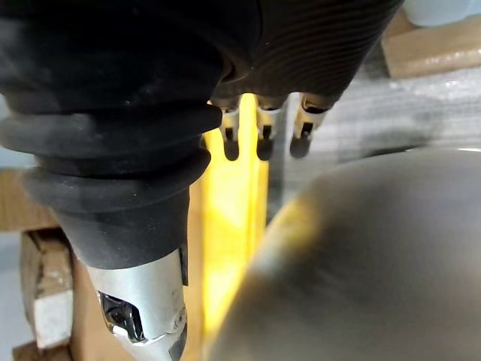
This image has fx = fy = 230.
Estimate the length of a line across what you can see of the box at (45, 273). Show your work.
Physical size ≈ 23.1 cm
Endpoints: (42, 230), (52, 347)
Size in the image = √((52 − 42)² + (347 − 230)²) = 117 px
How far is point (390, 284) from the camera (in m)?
0.085
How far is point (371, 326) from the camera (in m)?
0.076
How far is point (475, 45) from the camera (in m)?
0.370
